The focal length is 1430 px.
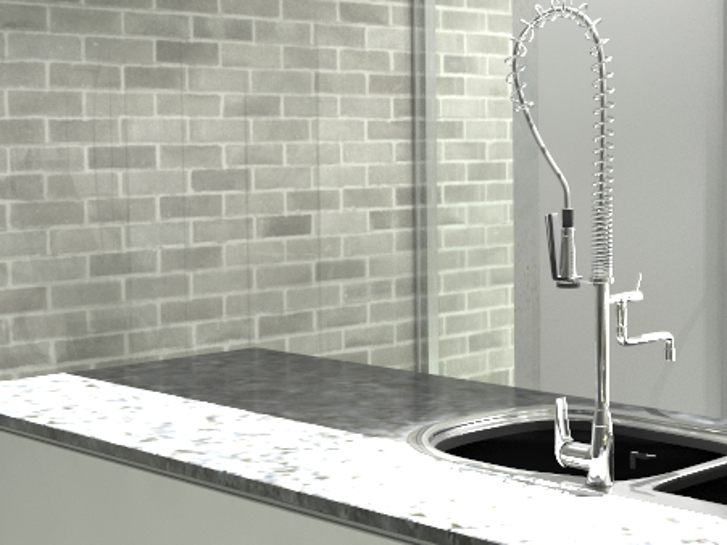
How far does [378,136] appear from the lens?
17.9 feet

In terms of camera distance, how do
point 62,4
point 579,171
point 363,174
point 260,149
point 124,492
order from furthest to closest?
1. point 363,174
2. point 260,149
3. point 62,4
4. point 579,171
5. point 124,492

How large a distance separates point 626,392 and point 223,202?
5.37ft

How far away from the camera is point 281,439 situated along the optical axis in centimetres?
254

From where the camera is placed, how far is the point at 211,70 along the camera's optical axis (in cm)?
490

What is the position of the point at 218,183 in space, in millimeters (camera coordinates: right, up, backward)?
(-500, 310, -4949)

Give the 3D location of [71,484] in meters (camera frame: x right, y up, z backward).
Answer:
(-0.54, -0.39, -2.66)

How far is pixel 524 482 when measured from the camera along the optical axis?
7.19 feet

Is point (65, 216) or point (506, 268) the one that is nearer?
point (65, 216)

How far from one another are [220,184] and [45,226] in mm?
686

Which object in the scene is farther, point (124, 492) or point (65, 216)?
point (65, 216)

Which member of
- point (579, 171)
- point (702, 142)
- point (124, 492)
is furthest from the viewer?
point (579, 171)

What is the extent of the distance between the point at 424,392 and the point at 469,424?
328 mm

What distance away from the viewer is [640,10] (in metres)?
3.94

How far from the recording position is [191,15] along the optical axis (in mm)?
4833

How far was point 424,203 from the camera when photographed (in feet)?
18.2

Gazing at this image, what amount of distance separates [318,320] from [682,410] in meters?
1.73

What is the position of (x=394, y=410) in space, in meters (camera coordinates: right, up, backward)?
(0.06, -0.27, -2.80)

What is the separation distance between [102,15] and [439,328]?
180cm

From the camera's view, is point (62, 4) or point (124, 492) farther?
point (62, 4)

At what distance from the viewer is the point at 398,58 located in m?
5.49

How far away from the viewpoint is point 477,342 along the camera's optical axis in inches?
212

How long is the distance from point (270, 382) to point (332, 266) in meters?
2.20
